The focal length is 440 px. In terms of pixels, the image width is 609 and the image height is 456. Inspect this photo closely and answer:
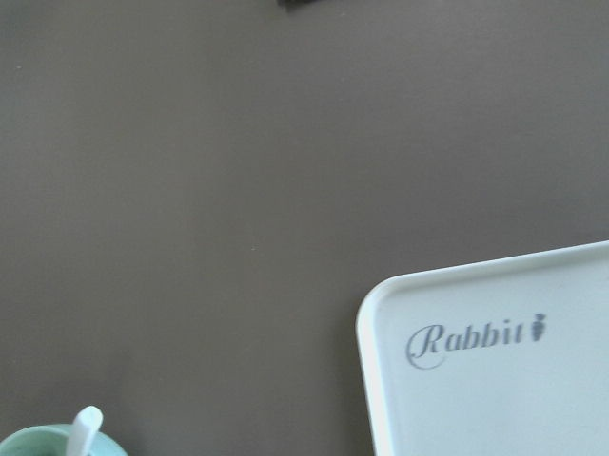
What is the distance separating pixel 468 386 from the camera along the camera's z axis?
0.919ft

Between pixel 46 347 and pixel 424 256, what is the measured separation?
0.332 metres

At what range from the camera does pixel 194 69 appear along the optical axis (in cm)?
37.5

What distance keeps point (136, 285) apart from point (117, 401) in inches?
3.73

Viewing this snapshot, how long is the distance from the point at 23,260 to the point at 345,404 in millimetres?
319

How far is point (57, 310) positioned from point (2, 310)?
0.215 feet

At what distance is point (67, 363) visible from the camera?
377 mm

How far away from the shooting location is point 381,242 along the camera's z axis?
0.310 meters

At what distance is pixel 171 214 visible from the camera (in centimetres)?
36.4

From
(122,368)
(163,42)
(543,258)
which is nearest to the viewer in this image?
(543,258)

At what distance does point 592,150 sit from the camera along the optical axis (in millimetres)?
279

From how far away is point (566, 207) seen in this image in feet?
0.915

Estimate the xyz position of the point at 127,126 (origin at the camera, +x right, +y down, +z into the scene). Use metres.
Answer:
(-0.157, -0.088, 0.389)

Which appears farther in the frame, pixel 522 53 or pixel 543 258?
pixel 522 53

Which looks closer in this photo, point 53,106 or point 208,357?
point 208,357

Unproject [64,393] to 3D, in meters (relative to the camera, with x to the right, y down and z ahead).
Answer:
(-0.206, 0.143, 0.374)

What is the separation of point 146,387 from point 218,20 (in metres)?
0.310

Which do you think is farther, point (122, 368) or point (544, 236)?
point (122, 368)

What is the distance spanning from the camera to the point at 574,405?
263mm

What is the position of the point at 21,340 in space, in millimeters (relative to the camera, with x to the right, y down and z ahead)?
(-256, 103, 395)

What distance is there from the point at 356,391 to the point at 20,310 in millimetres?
312

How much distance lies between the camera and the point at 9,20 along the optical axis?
1.482ft

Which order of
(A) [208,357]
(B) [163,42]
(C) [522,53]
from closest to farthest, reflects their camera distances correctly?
(C) [522,53] → (A) [208,357] → (B) [163,42]
